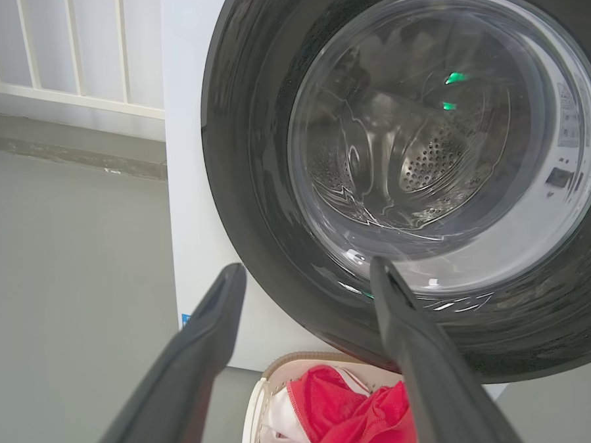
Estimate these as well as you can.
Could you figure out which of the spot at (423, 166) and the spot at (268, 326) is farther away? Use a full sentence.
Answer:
Between the spot at (423, 166) and the spot at (268, 326), the object deeper in the scene is the spot at (268, 326).
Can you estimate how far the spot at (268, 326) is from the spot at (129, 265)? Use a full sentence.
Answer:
The estimated distance from the spot at (268, 326) to the spot at (129, 265) is 45.0 cm.
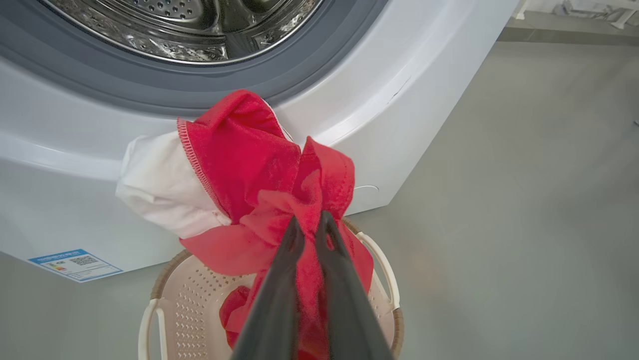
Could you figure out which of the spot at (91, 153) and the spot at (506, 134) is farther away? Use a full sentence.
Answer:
Between the spot at (91, 153) and the spot at (506, 134), the object deeper in the scene is the spot at (506, 134).
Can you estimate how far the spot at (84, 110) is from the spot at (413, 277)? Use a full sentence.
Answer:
The estimated distance from the spot at (84, 110) to the spot at (413, 277) is 49.9 cm.
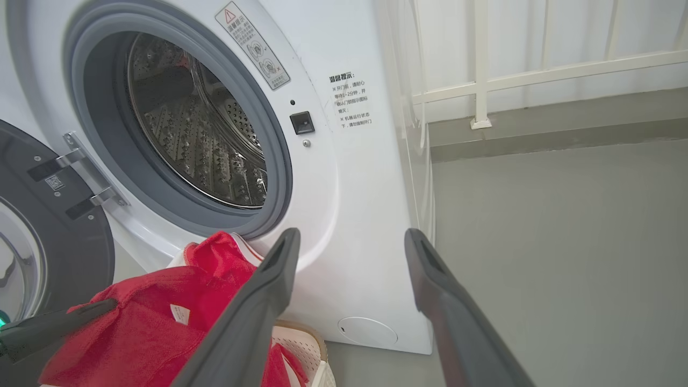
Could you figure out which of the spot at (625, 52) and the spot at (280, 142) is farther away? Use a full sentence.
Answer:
Between the spot at (625, 52) and the spot at (280, 142), the object deeper in the scene is the spot at (625, 52).
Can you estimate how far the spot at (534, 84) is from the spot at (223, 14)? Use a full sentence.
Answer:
The estimated distance from the spot at (534, 84) to the spot at (223, 14) is 100.5 cm.
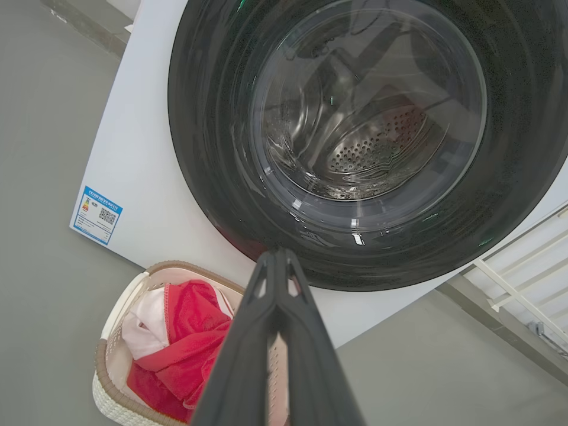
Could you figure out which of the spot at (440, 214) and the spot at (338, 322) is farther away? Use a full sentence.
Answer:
Between the spot at (440, 214) and the spot at (338, 322), the object deeper in the scene is the spot at (338, 322).
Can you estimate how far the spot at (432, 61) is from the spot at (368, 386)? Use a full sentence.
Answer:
The estimated distance from the spot at (432, 61) to the spot at (368, 386) is 70.4 cm.
